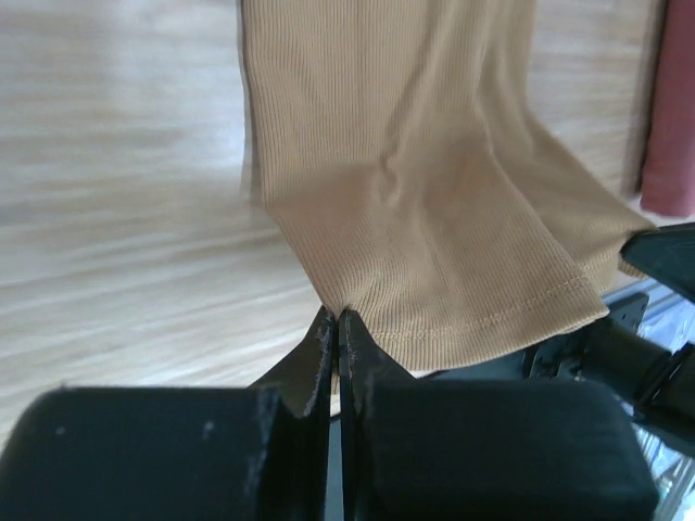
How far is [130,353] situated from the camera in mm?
182

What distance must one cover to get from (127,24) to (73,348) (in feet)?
0.403

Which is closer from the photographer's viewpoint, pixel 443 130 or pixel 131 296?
pixel 131 296

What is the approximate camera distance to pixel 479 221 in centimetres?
18.7

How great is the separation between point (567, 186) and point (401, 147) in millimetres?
82

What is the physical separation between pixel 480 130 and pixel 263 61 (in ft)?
0.374

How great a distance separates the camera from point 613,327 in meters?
0.401

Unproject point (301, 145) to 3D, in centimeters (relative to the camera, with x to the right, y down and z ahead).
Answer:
(-2.0, -5.0, 18.3)

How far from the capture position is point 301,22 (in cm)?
16.7

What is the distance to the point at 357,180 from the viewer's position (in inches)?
7.63

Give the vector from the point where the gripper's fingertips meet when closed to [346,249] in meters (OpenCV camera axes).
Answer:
(0.003, -0.023, 0.006)

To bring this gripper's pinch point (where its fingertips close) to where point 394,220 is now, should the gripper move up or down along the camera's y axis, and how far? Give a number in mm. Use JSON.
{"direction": "up", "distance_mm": 36}

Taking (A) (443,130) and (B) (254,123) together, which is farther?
(A) (443,130)

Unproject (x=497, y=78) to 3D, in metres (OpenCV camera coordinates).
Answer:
(0.079, -0.098, 0.224)

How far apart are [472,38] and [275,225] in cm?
13.3

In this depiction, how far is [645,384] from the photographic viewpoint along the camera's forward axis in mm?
358

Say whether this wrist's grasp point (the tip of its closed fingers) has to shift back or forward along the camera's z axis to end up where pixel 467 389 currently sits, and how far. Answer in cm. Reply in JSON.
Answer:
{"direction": "back", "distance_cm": 11.5}

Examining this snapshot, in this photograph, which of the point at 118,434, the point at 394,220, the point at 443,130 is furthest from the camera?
the point at 443,130

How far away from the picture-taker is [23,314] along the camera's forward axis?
0.508 feet

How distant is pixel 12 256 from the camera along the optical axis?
0.481ft

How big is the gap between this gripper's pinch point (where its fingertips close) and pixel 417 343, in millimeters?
32

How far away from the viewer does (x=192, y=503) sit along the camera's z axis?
0.029 meters

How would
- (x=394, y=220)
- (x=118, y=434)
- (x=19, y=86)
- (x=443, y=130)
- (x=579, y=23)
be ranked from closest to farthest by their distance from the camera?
(x=118, y=434) → (x=19, y=86) → (x=394, y=220) → (x=443, y=130) → (x=579, y=23)

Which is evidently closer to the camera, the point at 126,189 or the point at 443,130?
the point at 126,189

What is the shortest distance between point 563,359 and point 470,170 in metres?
0.275

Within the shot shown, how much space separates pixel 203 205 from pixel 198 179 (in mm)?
11

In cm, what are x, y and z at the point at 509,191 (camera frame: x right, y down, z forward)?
(7.1, -3.1, 18.7)
